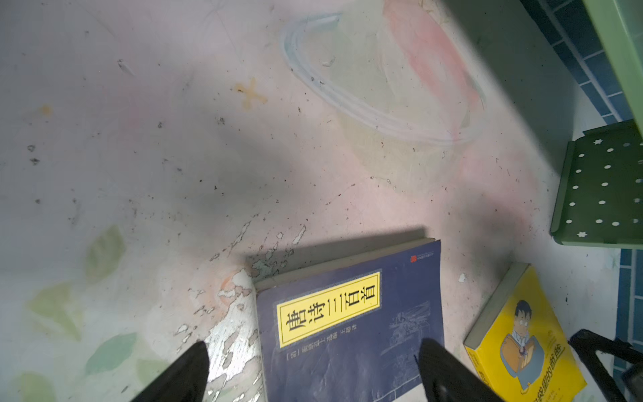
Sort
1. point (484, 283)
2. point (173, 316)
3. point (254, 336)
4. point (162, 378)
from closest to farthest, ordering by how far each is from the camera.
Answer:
point (162, 378) < point (173, 316) < point (254, 336) < point (484, 283)

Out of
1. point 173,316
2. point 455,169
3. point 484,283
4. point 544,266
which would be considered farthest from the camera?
point 544,266

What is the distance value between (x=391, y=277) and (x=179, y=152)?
0.635 ft

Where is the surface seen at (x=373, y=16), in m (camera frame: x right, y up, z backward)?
(0.059, 0.184, -0.220)

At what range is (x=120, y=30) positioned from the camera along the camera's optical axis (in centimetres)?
13.5

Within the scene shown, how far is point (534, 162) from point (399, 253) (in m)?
0.333

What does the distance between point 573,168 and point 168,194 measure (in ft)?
1.957

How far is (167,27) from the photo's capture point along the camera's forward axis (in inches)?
5.73

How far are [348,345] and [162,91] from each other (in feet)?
0.724

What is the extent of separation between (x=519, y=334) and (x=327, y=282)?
0.297 meters

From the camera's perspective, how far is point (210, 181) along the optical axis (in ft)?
0.511

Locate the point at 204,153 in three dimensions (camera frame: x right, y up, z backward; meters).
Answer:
(-0.075, 0.041, -0.154)

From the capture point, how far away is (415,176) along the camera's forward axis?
243mm

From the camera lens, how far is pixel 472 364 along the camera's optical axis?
0.271m

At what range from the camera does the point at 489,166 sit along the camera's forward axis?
30.5cm

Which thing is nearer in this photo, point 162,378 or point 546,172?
point 162,378

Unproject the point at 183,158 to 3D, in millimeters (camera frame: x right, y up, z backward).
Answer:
(-86, 37, -149)

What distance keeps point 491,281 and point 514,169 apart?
0.529 feet

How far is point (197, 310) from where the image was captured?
0.152m

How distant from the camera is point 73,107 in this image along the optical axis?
0.414 ft

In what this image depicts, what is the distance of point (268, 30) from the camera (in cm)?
17.4

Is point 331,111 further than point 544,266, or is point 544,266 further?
point 544,266

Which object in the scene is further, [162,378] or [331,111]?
[331,111]
